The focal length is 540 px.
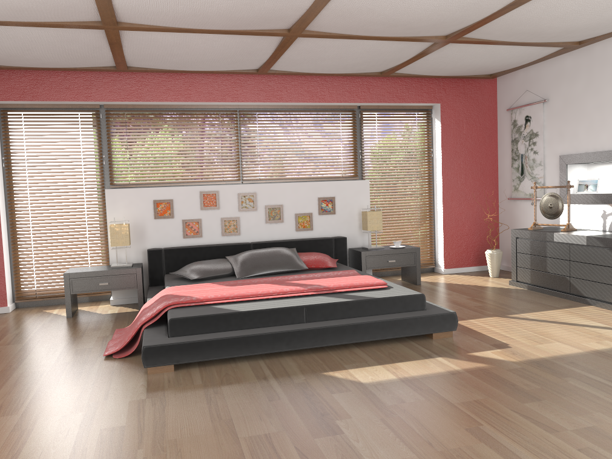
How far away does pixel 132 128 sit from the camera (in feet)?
19.0

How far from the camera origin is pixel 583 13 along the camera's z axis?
3969 millimetres

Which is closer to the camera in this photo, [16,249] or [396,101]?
[16,249]

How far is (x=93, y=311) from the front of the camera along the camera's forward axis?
5.29m

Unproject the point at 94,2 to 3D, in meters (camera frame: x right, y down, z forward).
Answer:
(-1.37, -1.47, 3.47)

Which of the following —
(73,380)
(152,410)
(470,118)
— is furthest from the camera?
(470,118)

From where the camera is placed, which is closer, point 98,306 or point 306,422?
point 306,422

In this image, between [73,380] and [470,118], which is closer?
[73,380]

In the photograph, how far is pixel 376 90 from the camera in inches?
249

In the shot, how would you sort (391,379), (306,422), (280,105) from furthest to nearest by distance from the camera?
(280,105), (391,379), (306,422)

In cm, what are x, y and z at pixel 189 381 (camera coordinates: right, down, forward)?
(-70, 90, 320)

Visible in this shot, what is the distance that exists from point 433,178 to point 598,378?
4.11 metres

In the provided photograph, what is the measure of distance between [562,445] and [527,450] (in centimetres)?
16

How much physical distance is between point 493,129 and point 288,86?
2.68 meters

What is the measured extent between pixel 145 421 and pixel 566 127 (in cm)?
505

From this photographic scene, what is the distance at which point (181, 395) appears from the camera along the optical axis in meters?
2.97

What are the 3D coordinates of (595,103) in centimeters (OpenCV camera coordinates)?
(284, -124, 526)

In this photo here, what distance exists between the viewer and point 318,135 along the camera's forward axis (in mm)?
6343

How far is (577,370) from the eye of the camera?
10.2ft

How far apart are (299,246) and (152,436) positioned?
3.55 meters

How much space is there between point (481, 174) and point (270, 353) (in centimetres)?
422

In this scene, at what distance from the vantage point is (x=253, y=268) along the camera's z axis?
509cm

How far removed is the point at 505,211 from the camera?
6.72 meters
